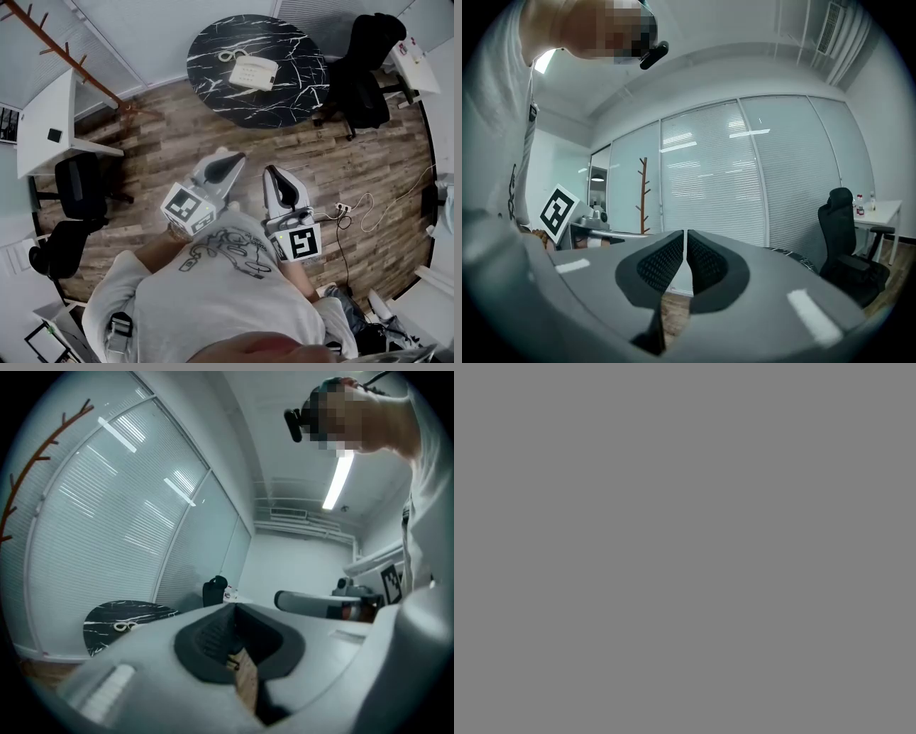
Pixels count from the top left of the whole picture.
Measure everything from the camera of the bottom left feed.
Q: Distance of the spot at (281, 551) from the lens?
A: 260.6 cm
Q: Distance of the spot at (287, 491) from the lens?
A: 223.5 cm
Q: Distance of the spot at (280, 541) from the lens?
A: 271.7 cm
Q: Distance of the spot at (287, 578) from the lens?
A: 232.9 cm
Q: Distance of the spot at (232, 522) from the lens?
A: 208.8 cm
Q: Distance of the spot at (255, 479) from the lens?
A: 238.1 cm
